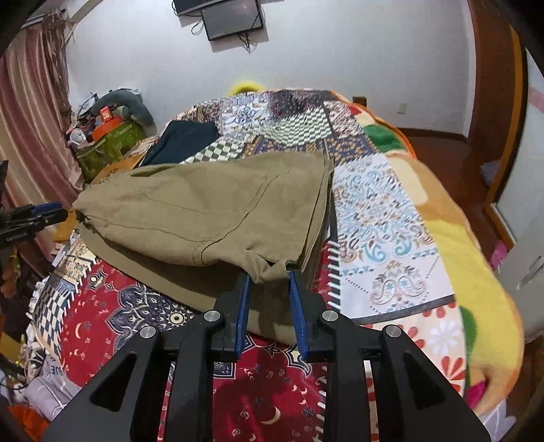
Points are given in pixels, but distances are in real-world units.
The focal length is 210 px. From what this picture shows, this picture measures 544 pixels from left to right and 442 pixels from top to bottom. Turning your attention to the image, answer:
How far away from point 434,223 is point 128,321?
320 millimetres

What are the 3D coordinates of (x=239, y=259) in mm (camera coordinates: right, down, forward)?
(-16, 20, 124)

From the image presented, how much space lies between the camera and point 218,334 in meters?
0.07

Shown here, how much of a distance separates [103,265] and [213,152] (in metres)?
0.32

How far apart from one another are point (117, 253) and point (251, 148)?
1.115 feet

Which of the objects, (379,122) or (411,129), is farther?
(411,129)

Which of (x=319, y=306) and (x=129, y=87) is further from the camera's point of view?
(x=129, y=87)

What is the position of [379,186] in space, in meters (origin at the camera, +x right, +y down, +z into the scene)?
(0.153, -0.053, 0.250)

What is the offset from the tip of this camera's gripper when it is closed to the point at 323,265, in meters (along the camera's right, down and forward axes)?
(0.057, 0.004, 0.073)

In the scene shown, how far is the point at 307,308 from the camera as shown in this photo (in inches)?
3.34

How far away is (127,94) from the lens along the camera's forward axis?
3.855 ft

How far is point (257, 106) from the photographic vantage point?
0.70 metres

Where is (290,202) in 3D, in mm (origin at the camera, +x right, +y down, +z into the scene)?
(28, -26, 234)

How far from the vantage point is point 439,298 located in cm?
11.9

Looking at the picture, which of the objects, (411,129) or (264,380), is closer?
(264,380)

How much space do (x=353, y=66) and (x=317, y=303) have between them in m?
1.71

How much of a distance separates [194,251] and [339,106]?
23.98 inches

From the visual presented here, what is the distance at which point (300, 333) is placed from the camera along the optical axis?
2.97 inches

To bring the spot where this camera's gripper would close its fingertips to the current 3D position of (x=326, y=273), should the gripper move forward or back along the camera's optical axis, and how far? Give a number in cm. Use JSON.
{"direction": "forward", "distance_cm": 6.5}

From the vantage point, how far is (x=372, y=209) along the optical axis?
9.19 inches

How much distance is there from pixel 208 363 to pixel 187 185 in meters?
0.23

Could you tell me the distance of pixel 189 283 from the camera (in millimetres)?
156

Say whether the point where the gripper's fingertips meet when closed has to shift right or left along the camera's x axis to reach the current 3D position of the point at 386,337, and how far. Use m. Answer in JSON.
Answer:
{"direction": "right", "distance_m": 0.044}

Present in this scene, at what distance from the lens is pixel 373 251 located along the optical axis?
185 millimetres

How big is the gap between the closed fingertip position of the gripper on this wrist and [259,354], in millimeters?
62

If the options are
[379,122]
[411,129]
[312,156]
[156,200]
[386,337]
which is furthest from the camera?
[411,129]

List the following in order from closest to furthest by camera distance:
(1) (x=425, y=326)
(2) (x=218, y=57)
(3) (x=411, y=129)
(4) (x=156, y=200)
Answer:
1. (1) (x=425, y=326)
2. (4) (x=156, y=200)
3. (2) (x=218, y=57)
4. (3) (x=411, y=129)
